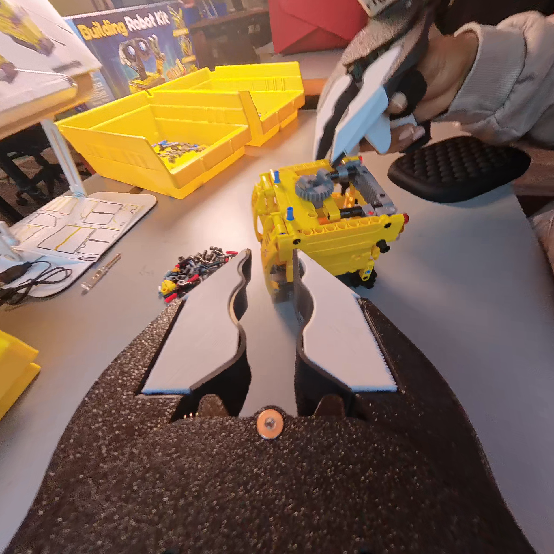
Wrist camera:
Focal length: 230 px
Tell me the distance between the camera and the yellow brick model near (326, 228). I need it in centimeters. about 16.4 centimetres
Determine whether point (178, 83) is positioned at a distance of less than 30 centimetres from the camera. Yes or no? no
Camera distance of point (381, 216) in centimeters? about 16.8 centimetres
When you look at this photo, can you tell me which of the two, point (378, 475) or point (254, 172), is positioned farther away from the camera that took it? point (254, 172)
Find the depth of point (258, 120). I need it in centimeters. about 45.6 centimetres
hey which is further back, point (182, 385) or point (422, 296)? point (422, 296)
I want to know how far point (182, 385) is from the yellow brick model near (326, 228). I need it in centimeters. about 13.4 centimetres
